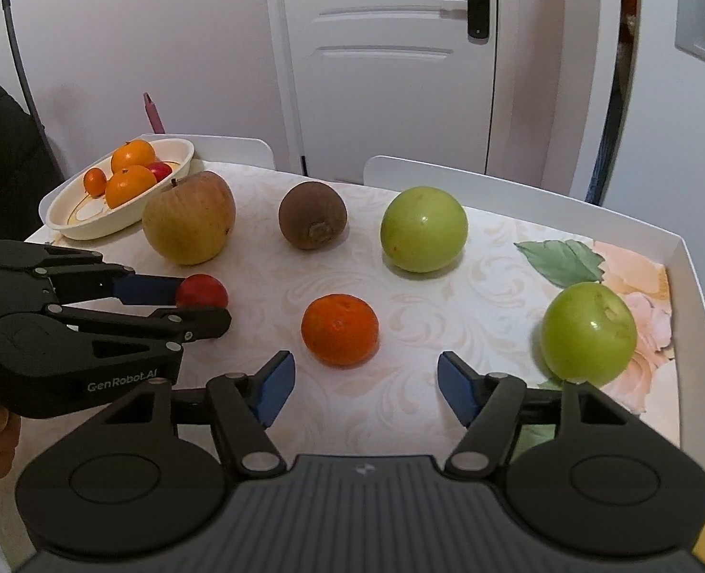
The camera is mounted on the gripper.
The depth at the surface at (303,52) is 109.8 cm.
The surface at (467,272) is at a depth of 22.7 cm.
As the crow flies, the surface at (456,179) to the surface at (303,52) is 117.5 cm.
The distance from the camera to the surface at (552,27) is 66.4 cm.
The distance between the lens and the surface at (101,137) is 71.1 cm.
The actual distance between the surface at (552,27) and the surface at (646,183) is close to 80.1 cm.
The depth of the surface at (646,183) is 22.9 cm.
